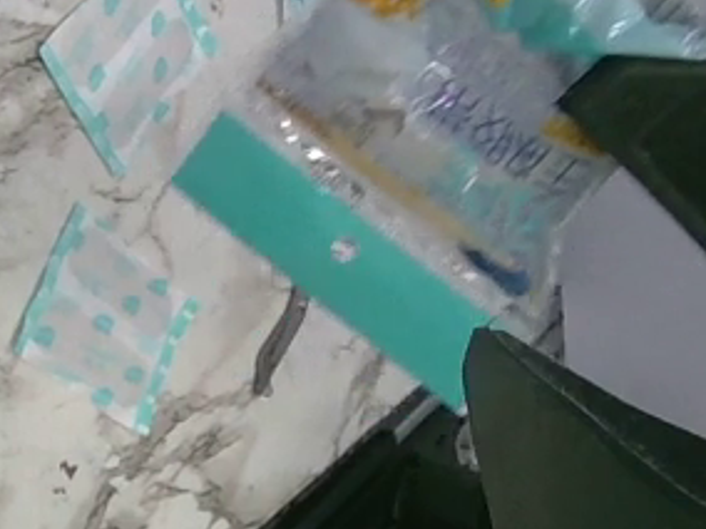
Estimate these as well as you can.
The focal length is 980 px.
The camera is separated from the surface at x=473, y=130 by 17.9 cm.
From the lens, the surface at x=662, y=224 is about 81.8 cm away.
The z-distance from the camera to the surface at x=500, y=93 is 17.5 cm.
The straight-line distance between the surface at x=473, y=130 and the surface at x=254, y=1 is 31.2 cm.
